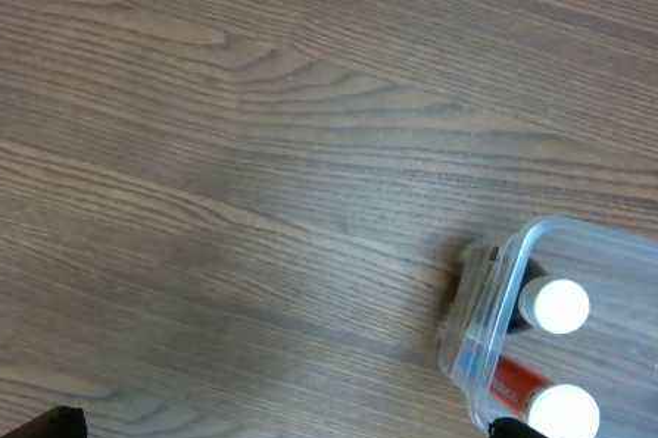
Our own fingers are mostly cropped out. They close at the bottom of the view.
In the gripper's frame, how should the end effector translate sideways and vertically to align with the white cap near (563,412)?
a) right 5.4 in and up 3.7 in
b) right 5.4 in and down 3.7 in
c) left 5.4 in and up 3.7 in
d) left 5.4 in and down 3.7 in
b) right 5.4 in and down 3.7 in
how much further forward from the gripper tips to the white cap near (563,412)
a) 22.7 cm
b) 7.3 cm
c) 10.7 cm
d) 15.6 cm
c) 10.7 cm
